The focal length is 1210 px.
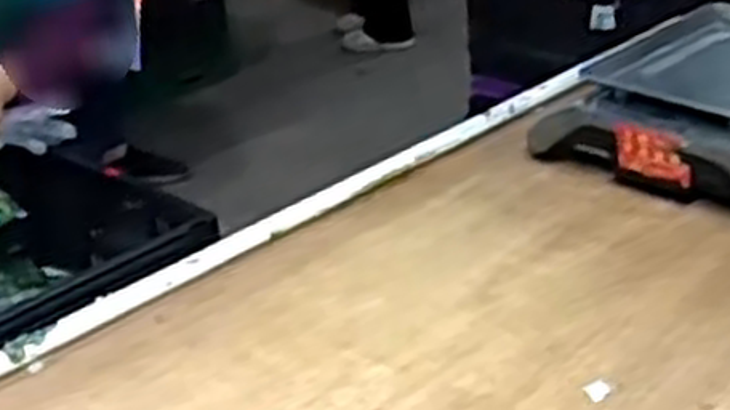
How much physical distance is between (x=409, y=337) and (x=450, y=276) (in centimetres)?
14.8

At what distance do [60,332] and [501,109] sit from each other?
0.75m

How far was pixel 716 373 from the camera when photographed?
115.9 cm

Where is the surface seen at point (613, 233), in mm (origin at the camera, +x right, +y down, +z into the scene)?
(297, 33, 1444)

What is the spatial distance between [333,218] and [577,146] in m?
0.33

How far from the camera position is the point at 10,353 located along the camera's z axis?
1.21m

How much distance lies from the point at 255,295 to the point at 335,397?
0.746ft

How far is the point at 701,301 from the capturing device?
1.26 meters

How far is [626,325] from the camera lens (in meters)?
1.27

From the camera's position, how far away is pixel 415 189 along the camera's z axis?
1.53 meters

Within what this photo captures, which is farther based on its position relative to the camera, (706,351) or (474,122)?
(474,122)

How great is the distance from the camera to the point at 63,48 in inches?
70.11

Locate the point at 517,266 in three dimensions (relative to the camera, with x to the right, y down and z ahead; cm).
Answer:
(17.6, 7.1, 139.5)

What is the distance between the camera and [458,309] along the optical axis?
4.203 feet

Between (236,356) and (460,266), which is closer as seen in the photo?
(236,356)

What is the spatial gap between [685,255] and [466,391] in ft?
1.18

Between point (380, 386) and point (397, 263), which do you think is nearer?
point (380, 386)

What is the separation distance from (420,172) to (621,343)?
1.411 feet

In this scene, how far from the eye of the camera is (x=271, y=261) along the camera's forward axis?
1382 mm

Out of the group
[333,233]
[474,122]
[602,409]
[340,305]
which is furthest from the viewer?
[474,122]

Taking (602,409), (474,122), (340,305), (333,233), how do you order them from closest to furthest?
1. (602,409)
2. (340,305)
3. (333,233)
4. (474,122)

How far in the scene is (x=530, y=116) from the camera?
1675 millimetres

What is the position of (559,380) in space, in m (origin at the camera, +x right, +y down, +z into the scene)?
(0.185, 0.166, 1.160)
